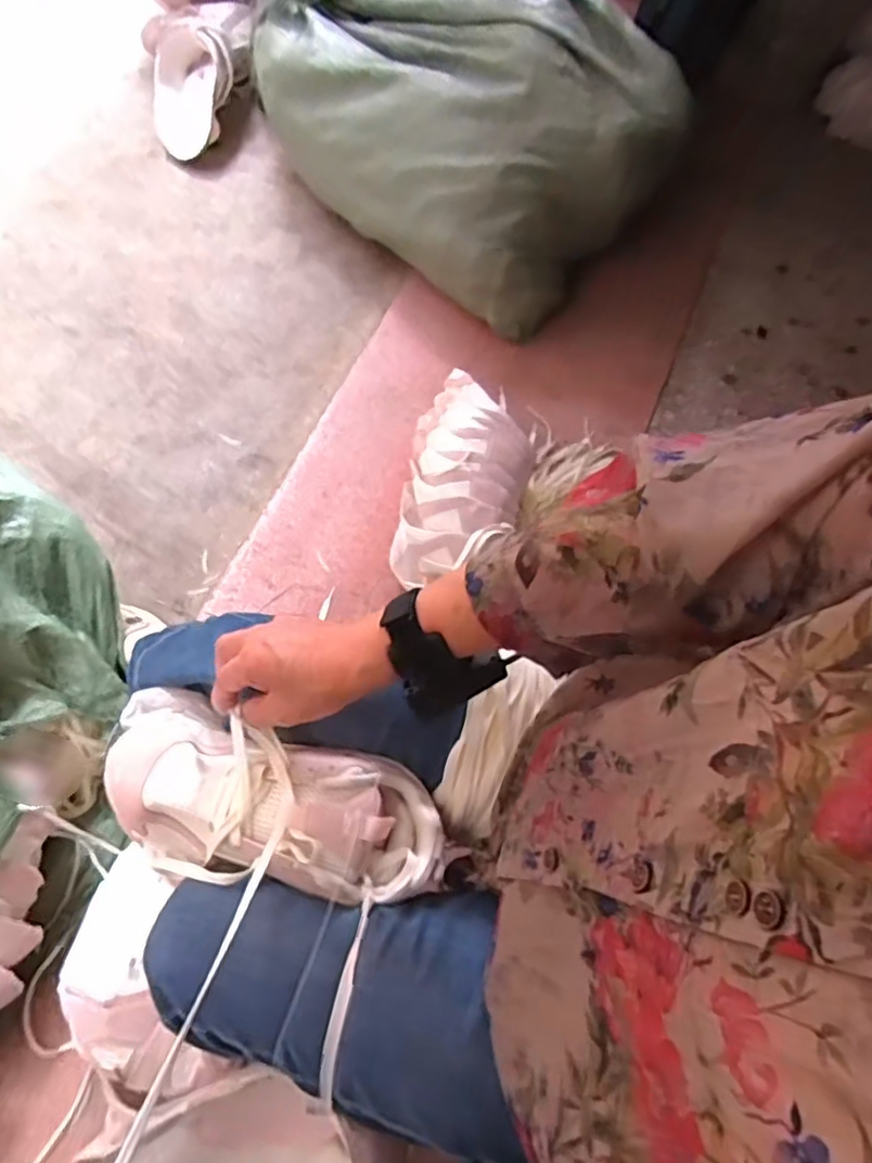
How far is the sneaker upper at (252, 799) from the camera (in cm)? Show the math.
Edges: (106, 758), (441, 876)
Actual span ≈ 25.0 cm
Span in the image = √((441 − 106)² + (876 − 758)²) = 355 px
Focal length ≈ 660 px
Depth = focal length × actual span ÷ span in the image = 660 × 25.0 ÷ 355 = 46.5 cm
